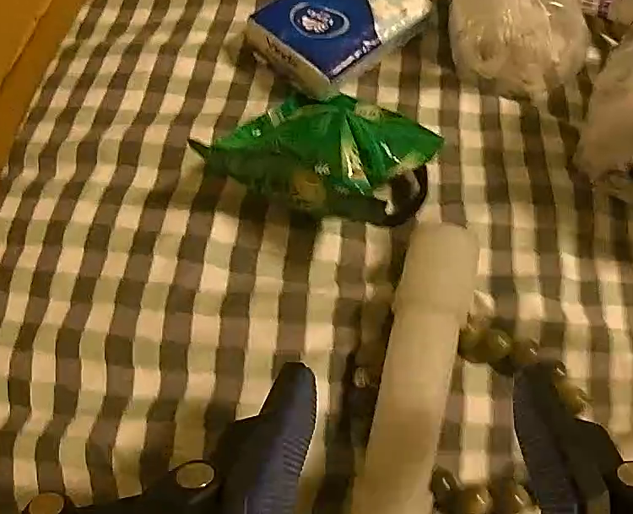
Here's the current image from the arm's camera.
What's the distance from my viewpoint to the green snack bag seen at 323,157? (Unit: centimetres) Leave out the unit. 16.2
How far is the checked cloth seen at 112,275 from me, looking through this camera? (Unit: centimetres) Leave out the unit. 17.3
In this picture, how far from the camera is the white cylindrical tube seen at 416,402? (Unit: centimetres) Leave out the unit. 14.4
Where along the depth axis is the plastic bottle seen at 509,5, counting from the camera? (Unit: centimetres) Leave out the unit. 18.9
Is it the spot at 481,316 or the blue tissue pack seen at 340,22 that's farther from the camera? blue tissue pack seen at 340,22
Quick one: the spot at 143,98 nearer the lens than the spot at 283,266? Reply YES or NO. NO
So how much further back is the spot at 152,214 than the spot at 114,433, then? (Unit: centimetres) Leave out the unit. 3.6
